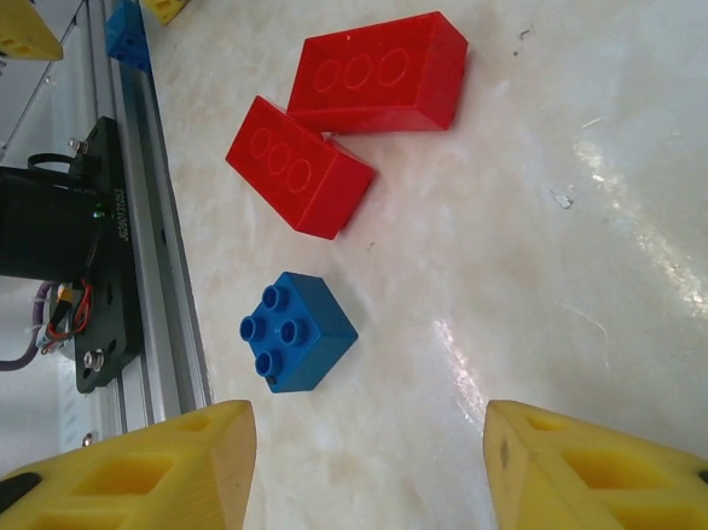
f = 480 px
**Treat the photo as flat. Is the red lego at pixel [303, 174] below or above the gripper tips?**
In the photo, the red lego at pixel [303, 174] is above the gripper tips.

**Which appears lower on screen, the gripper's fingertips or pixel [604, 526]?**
Pixel [604, 526] is lower in the frame.

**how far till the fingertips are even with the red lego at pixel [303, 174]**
3.9 in or so.

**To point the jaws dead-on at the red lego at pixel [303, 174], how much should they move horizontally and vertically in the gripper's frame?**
It's 0.9 in to the left and 0.8 in up in the gripper's frame.

